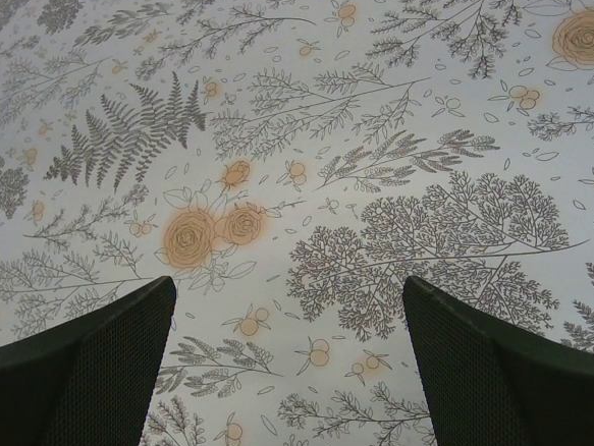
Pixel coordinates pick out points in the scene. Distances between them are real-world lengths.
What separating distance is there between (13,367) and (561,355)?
101 millimetres

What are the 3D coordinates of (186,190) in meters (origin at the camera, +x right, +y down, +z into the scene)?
(-0.080, -0.023, 0.291)

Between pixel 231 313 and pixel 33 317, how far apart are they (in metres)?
0.167

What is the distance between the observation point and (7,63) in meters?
0.411

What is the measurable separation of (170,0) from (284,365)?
0.332 metres

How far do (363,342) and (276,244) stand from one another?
0.080m

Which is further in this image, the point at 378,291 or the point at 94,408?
the point at 378,291

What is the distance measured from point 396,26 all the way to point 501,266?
0.179 meters

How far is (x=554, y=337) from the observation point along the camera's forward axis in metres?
0.195

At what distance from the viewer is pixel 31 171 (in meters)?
0.348

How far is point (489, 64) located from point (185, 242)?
22.9cm

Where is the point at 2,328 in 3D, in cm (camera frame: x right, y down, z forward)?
(-22.8, 8.2, 30.1)

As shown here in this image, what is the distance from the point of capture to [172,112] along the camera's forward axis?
0.320 m

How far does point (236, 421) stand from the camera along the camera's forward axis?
0.746 ft

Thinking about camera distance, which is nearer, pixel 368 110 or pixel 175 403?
pixel 175 403

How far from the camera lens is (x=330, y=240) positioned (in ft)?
0.808

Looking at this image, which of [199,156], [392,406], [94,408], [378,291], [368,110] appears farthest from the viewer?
[199,156]

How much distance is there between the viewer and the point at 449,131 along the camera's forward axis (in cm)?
24.6

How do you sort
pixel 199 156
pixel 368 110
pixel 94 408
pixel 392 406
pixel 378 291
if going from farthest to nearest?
pixel 199 156, pixel 368 110, pixel 378 291, pixel 392 406, pixel 94 408

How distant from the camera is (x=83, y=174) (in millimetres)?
328

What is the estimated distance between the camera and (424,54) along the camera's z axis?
26.9 cm

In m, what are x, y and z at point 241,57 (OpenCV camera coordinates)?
(-0.043, -0.130, 0.316)

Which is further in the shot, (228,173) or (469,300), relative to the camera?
(228,173)
